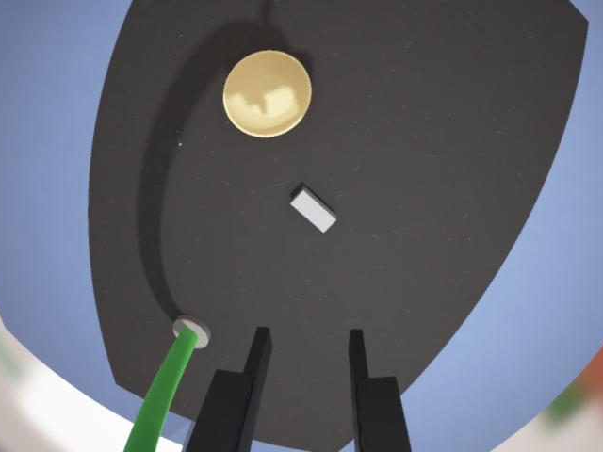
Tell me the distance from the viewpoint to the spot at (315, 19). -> About 331 mm
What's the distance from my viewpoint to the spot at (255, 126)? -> About 381 mm
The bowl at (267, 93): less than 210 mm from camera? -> No
